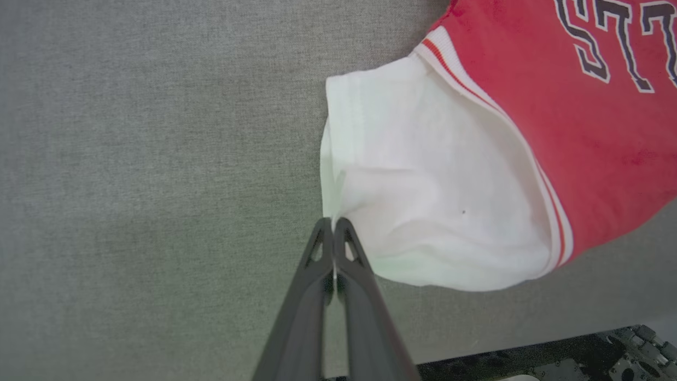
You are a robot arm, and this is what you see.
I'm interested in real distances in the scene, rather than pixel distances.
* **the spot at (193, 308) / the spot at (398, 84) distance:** 15.6 centimeters
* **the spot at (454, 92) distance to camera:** 13.9 centimeters
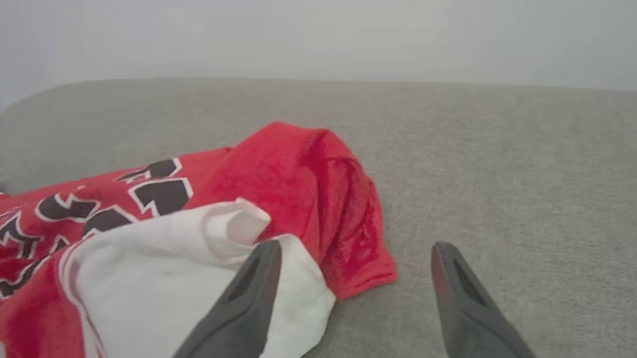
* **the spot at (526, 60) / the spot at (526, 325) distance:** 41.2 centimeters
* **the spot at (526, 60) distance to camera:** 46.9 centimeters
